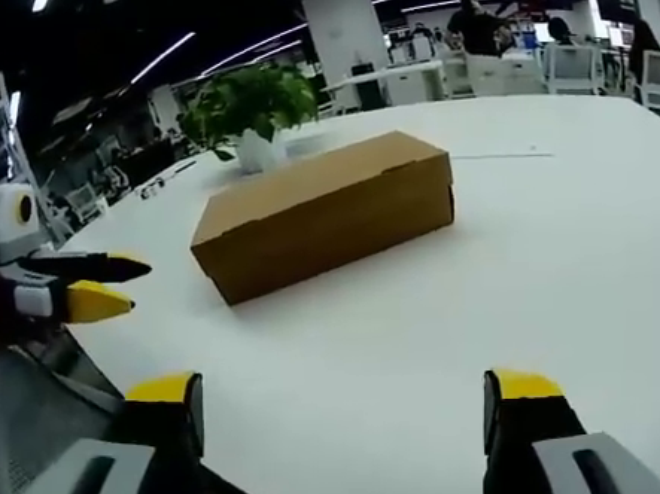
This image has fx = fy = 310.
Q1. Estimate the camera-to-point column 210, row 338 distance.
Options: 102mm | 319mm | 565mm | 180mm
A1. 319mm

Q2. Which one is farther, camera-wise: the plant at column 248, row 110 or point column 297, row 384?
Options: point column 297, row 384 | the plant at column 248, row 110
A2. the plant at column 248, row 110

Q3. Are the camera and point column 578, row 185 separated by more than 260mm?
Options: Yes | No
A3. Yes

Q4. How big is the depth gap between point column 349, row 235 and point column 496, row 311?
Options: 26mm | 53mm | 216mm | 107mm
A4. 107mm

